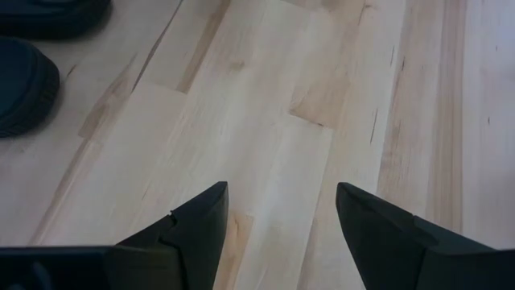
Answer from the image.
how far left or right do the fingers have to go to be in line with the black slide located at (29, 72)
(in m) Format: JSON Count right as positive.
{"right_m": -0.182}
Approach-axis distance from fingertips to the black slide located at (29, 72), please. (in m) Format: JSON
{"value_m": 0.102}
